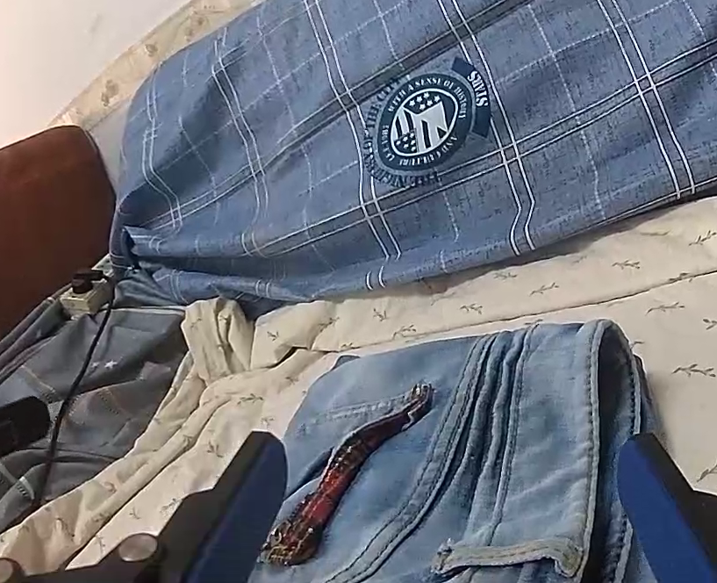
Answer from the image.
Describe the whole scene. A folded piece of light blue denim clothing with a strip of red plaid trim lies on cream fabric with a small leafy print. Behind it is a large blue plaid fabric item with a round printed emblem, and to the left are grey patterned fabric, a dark cord and a reddish-brown object. Two blue and black gripper jaws reach in from the bottom.
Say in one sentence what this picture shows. A gripper is positioned over folded blue denim on cream printed fabric, with a large blue plaid fabric item behind it.
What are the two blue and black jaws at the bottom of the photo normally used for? Grasping and holding objects
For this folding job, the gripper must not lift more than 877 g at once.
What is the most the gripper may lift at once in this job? 877 g
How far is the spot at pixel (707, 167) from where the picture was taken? About 38.7 cm
